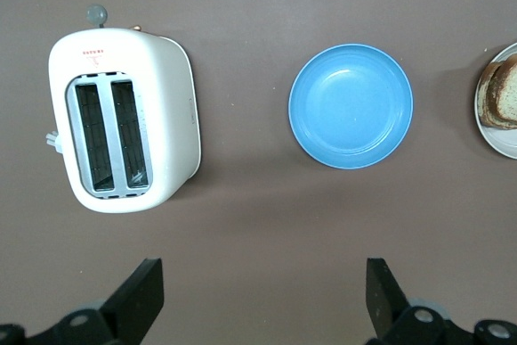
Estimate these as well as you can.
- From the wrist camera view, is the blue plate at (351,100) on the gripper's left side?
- No.
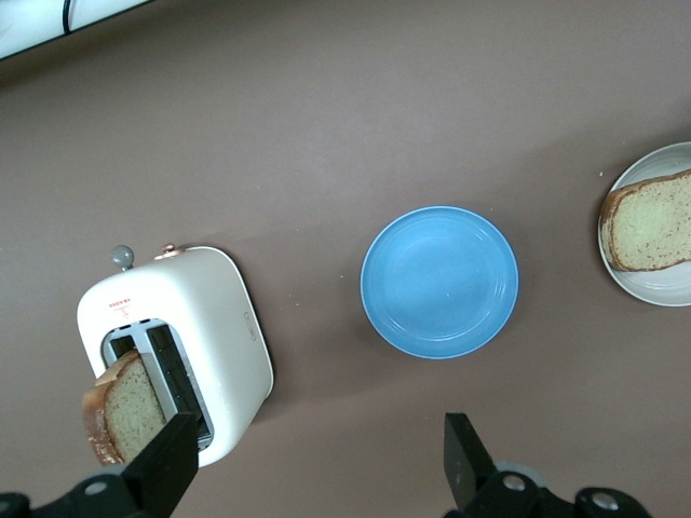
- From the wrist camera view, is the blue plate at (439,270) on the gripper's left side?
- No.
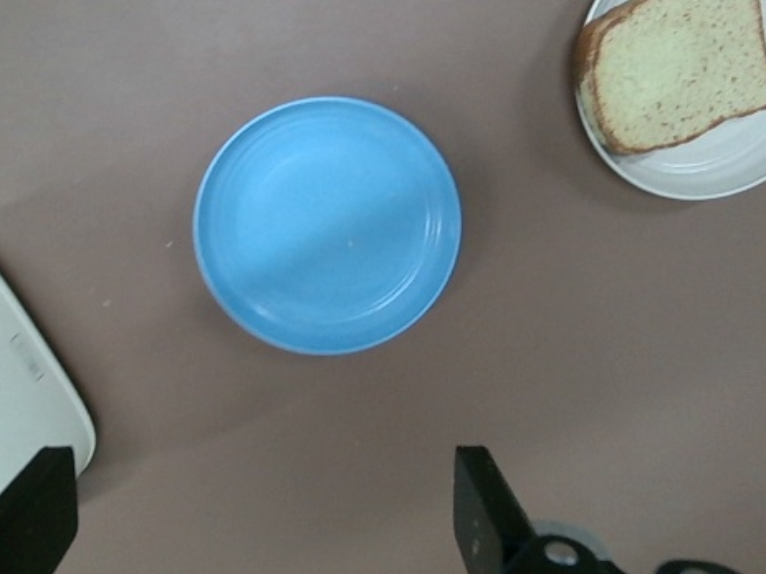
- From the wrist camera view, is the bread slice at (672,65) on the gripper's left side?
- No.
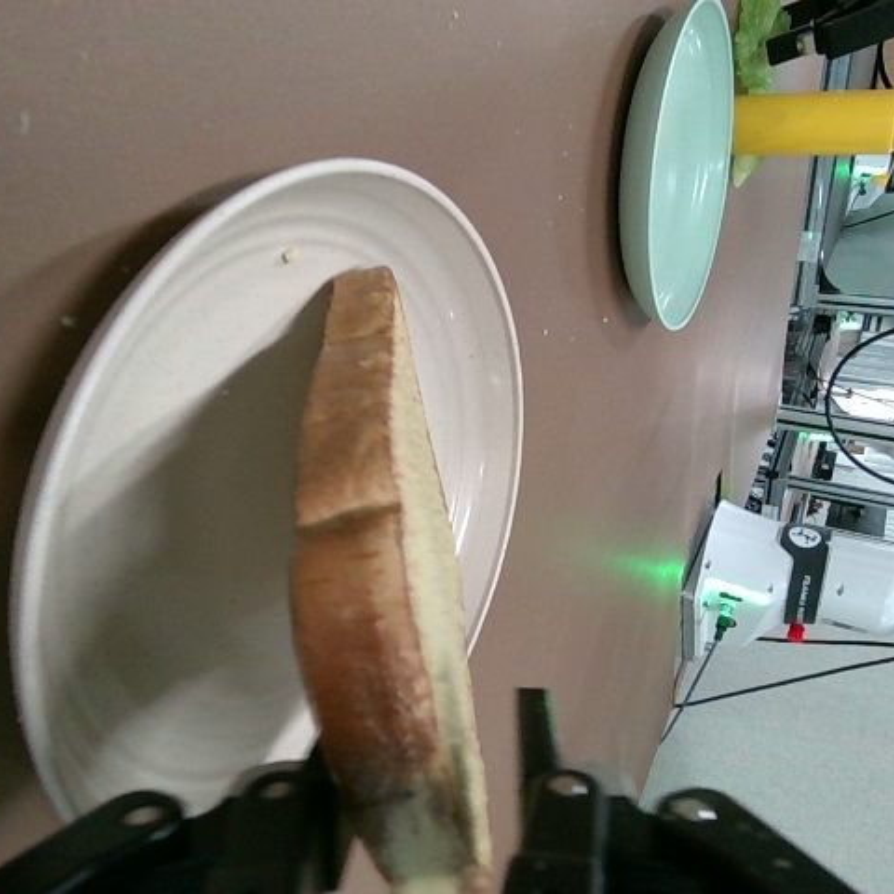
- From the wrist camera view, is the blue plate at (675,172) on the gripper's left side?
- No.
